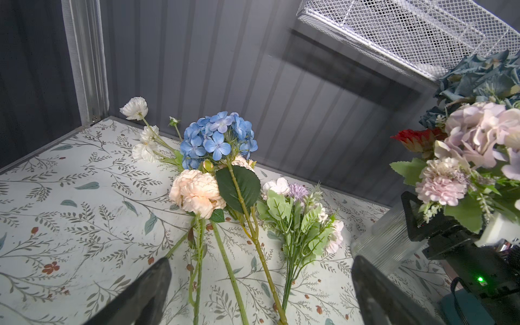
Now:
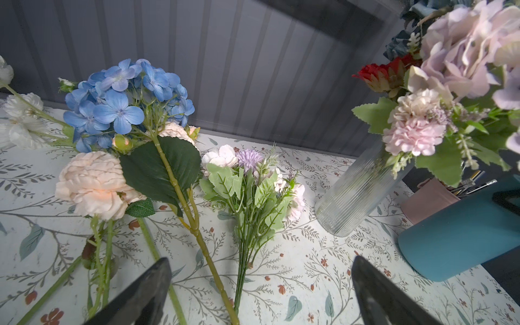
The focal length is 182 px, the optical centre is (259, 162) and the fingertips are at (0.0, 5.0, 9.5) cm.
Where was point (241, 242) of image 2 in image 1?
[288, 258]
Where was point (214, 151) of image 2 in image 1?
[273, 181]
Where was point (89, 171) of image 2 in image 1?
[199, 182]
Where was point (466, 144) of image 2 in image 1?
[485, 201]
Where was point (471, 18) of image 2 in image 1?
[480, 114]
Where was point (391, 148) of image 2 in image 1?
[422, 197]
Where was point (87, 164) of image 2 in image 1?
[192, 177]
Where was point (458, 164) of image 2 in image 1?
[478, 215]
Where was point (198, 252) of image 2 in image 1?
[253, 259]
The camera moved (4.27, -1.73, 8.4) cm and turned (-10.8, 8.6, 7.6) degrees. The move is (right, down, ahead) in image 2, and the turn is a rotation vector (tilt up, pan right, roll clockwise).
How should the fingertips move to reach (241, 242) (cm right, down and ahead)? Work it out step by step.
Match in image 1: (288, 258)
Lens distortion: small
With the camera's turn undone = (288, 258) rotated by (10.8, -8.6, -7.6) degrees = (268, 214)
Disparity in y = 214 - 242 = -28 px
Pixels from centre = 214 - 162 = 52 px
Depth = (focal length * move down - pixels from centre * move ahead) / disparity = (182 * (-1.73) - 52 * 8.4) / (-28) = (-314.86 - 436.8) / (-28) = -751.66 / (-28) = 26.8 cm
Right of the camera ≈ -2.7 cm
Down from the camera ≈ 11.1 cm
From the fingertips = (right, down, depth) - fingertips = (-2.7, 11.1, 26.8) - (0.0, 5.0, 9.5) = (-2.7, 6.1, 17.3) cm
If I closed now, would that point be between the fingertips? no
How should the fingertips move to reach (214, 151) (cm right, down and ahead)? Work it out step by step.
Match in image 1: (273, 181)
Lens distortion: small
With the camera's turn undone = (273, 181) rotated by (10.8, -8.6, -7.6) degrees = (246, 146)
Disparity in x = 246 - 214 = 32 px
Pixels from centre = 246 - 259 = -13 px
Depth = (focal length * move right - pixels from centre * move ahead) / disparity = (182 * 4.27 - (-13) * 8.4) / 32 = (777.14 - (-109.2)) / 32 = 886.34 / 32 = 27.7 cm
Right of the camera = (x - centre x) * depth / focal length = (214 - 259) * 27.7 / 182 = -6.8 cm
Down from the camera = (y - centre y) * depth / focal length = (151 - 162) * 27.7 / 182 = -1.7 cm
From the fingertips = (right, down, depth) - fingertips = (-6.8, -1.7, 27.7) - (0.0, 5.0, 9.5) = (-6.8, -6.7, 18.2) cm
If I closed now, would that point be between the fingertips? no
